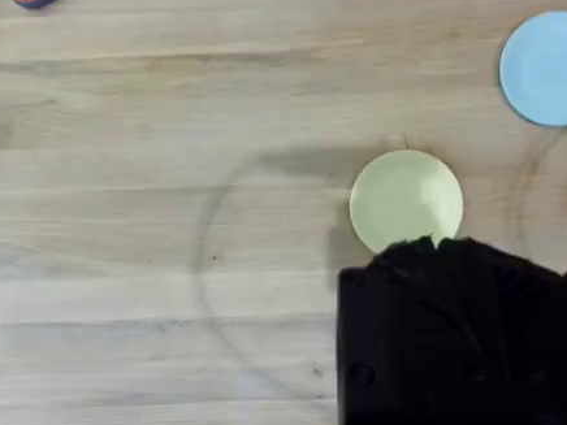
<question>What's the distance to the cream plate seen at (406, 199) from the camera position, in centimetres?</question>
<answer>Around 48.1 centimetres.</answer>
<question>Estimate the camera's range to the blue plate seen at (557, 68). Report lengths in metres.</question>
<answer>Estimated at 0.456 metres.</answer>
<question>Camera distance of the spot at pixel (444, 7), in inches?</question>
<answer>Depth: 18.6 inches.</answer>
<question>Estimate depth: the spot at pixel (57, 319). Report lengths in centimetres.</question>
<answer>The spot at pixel (57, 319) sits about 52.6 centimetres away.</answer>
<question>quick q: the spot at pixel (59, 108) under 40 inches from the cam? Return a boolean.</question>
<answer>true</answer>
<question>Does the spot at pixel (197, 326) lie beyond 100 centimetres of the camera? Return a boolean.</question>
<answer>false</answer>
